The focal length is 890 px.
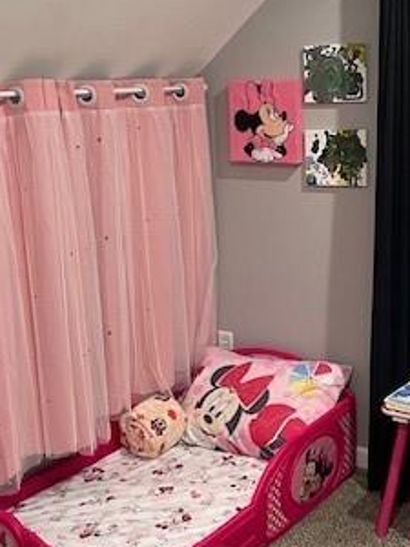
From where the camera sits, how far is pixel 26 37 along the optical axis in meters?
2.60

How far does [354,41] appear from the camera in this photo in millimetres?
3083

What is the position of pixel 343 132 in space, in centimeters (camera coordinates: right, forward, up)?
(50, 316, 51)

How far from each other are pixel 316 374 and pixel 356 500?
1.51 ft

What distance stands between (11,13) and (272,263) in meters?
1.44

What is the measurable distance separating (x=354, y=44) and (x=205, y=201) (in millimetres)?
829

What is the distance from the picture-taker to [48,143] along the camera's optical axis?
2724 millimetres

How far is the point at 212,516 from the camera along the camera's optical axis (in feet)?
8.99

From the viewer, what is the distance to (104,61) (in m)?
2.98

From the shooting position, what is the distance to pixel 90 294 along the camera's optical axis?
2.96m

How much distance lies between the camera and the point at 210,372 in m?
3.39

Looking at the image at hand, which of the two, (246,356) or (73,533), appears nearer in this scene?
(73,533)

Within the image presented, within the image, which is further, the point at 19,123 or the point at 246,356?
the point at 246,356

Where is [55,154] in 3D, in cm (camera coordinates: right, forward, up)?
(-45, 274, 37)

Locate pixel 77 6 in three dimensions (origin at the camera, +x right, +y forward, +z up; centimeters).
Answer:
(-37, 262, 79)

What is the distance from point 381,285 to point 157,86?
107 centimetres

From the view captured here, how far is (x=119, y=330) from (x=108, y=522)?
2.16ft

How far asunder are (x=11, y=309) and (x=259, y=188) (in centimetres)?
117

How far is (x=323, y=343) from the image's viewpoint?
341cm

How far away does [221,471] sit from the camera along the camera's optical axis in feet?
9.92
